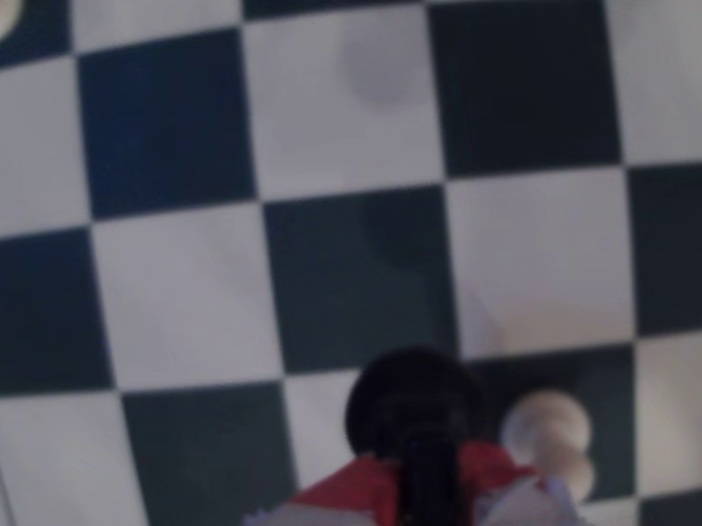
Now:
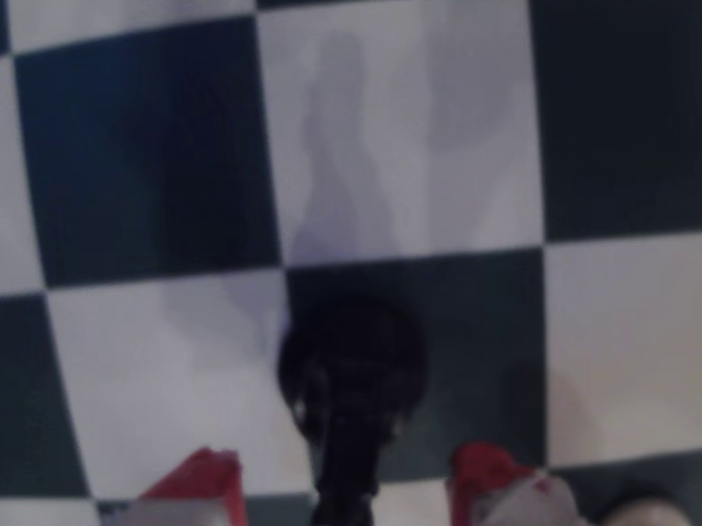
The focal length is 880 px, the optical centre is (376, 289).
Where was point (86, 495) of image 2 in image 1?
[112, 387]
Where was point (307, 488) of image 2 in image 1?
[279, 374]
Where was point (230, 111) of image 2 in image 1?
[225, 93]
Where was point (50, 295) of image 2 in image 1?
[95, 226]
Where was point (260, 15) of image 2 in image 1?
[244, 27]
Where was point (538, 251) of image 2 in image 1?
[440, 186]
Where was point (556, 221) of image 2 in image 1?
[453, 164]
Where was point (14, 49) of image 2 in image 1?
[76, 51]
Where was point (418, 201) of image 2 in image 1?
[354, 152]
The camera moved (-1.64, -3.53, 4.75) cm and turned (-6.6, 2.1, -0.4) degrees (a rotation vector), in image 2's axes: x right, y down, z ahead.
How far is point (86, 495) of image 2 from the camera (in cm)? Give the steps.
Same point in image 1: (112, 387)
Lens distortion: too large to triangulate
Depth ≈ 13.7 cm
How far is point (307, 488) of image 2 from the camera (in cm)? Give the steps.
Same point in image 1: (279, 374)
Lens distortion: small
With the camera's turn undone = (279, 374) rotated by (6.6, -2.1, 0.4) degrees = (246, 272)
Parallax in y = 272 - 488 = -216 px
Pixels from centre = 272 - 289 = -17 px
Depth = (focal length * move down - pixels from centre * move ahead) / parallax = (880 * (-3.53) - (-17) * 4.75) / (-216) = (-3106.4 - (-80.75)) / (-216) = -3025.65 / (-216) = 14.0 cm
